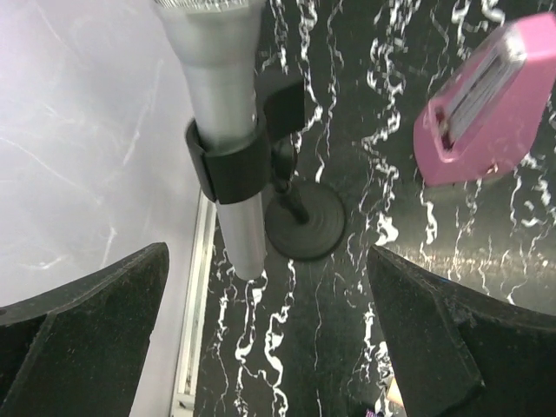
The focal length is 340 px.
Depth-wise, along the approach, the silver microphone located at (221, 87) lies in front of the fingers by 0.060 metres.
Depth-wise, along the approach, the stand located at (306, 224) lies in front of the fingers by 0.190 metres.
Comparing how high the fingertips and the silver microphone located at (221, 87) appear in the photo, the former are lower.
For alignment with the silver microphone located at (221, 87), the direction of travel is left.
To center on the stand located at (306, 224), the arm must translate right.
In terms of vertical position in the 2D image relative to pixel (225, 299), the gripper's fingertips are further up.
